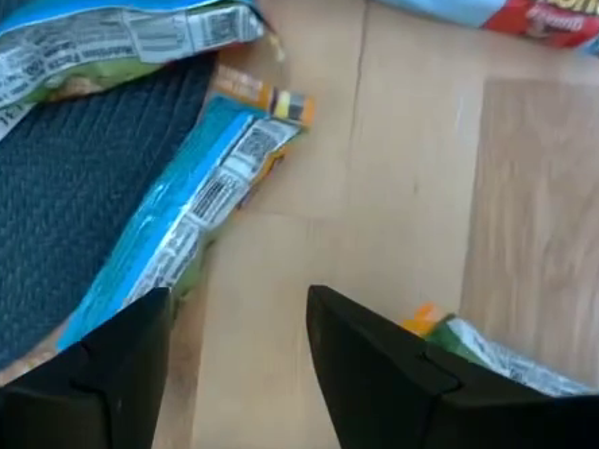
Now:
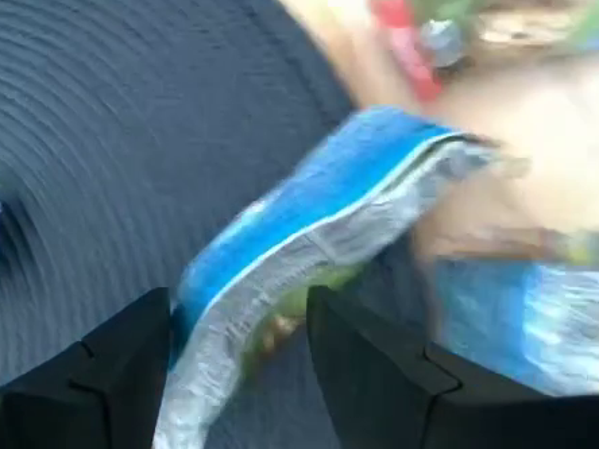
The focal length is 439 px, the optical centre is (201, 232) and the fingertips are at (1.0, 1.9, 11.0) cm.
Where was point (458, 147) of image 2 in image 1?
[244, 11]
